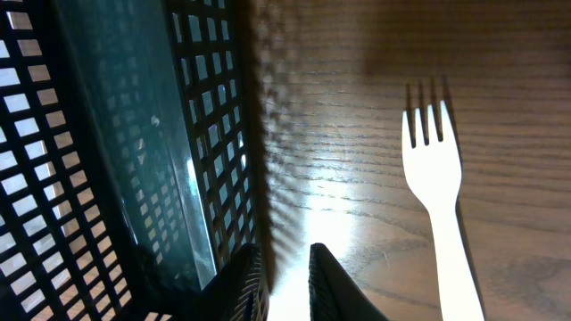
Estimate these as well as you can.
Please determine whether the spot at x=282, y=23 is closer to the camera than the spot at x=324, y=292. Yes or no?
No.
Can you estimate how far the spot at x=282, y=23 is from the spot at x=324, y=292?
120 mm.
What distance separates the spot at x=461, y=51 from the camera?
128 mm.
